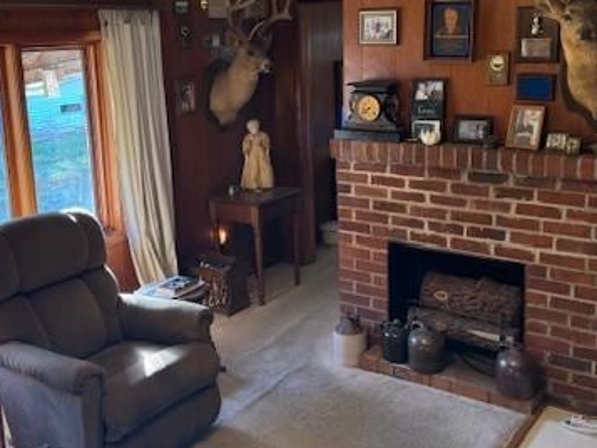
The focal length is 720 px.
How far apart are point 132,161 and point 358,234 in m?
1.54

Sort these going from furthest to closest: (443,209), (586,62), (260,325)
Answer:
(260,325) → (443,209) → (586,62)

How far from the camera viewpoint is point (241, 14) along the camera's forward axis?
5183 millimetres

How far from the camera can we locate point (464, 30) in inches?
141

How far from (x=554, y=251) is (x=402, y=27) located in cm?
139

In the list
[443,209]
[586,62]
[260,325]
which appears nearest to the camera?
[586,62]

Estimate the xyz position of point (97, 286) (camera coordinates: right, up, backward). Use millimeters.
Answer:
(-1013, -313, -3632)

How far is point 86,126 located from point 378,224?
1987 mm

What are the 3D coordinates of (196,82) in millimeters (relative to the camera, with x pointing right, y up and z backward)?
(-732, 1015, -5089)

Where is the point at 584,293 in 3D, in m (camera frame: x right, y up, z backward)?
(1.36, -0.33, -3.52)

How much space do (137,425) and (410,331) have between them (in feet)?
5.32

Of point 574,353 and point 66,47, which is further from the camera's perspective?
point 66,47

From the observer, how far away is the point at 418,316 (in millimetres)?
4073

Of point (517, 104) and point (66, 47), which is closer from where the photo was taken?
point (517, 104)

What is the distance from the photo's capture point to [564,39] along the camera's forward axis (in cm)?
311

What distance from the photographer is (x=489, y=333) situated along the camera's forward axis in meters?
3.87

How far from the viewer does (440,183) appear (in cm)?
382

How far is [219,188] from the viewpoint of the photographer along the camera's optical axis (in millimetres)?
5388

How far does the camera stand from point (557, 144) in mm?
3401

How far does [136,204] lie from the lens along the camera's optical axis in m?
4.69

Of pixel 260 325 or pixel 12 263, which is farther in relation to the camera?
pixel 260 325

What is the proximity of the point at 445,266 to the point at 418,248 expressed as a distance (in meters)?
0.20

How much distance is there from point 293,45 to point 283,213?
132cm
